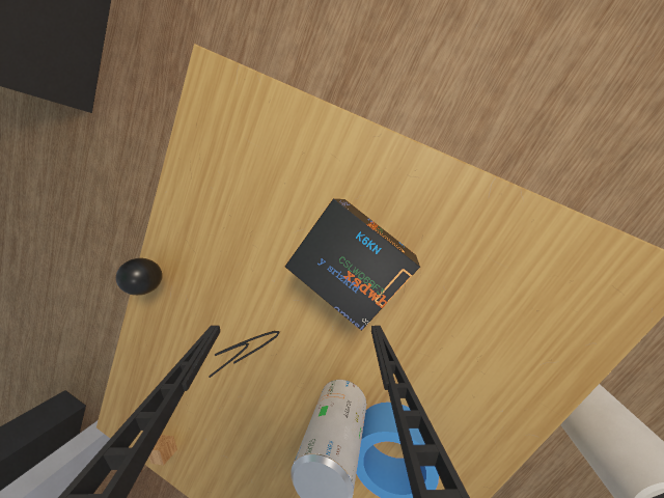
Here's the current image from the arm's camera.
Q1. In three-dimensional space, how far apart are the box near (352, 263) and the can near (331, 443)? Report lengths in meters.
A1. About 0.190 m, straight-line.

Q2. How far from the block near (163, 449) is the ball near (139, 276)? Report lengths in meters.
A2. My estimate is 0.330 m.

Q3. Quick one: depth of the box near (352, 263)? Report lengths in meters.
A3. It's about 0.267 m away.

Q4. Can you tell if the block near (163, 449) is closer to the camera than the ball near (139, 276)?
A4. no

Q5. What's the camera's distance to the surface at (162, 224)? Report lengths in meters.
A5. 0.398 m.

